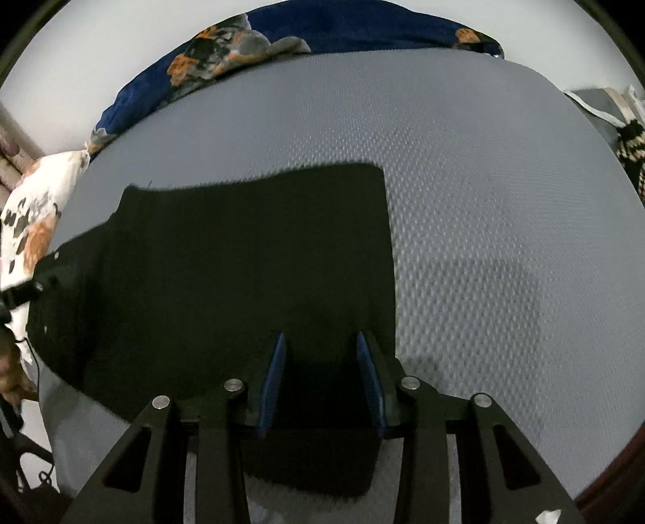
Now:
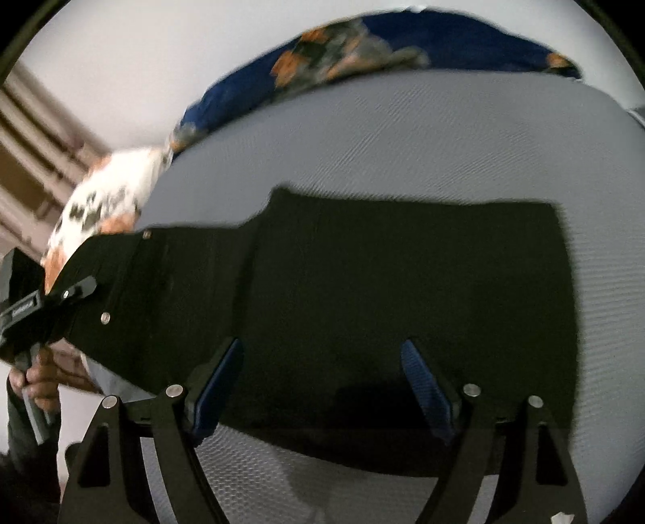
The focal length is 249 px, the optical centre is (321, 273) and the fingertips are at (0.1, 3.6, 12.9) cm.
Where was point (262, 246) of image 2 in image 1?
[112, 244]
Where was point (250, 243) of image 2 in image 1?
[106, 242]
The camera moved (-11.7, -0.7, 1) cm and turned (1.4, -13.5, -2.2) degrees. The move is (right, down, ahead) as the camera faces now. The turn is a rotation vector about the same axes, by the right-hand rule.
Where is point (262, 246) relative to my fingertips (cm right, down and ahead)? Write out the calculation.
Match in image 1: (112, 244)
Lens distortion: too large to triangulate
Estimated depth ≈ 23.7 cm
Right of the camera ≈ -5.8 cm
Down from the camera ≈ -2.6 cm
From the fingertips = (right, down, depth) - fingertips = (-5.8, -2.6, 23.7) - (0.1, 3.6, 12.9) = (-5.9, -6.2, 10.8) cm
If I closed now, would that point be between the fingertips? no
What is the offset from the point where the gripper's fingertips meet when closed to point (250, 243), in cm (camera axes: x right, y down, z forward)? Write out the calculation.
Match in image 1: (106, 242)
Lens distortion: too large to triangulate
Estimated depth ≈ 24.2 cm
Right of the camera ≈ -7.2 cm
Down from the camera ≈ -3.0 cm
From the fingertips = (right, down, depth) - fingertips = (-7.2, -3.0, 24.2) - (0.1, 3.6, 12.9) = (-7.3, -6.6, 11.3) cm
If I closed now, would that point be between the fingertips? no
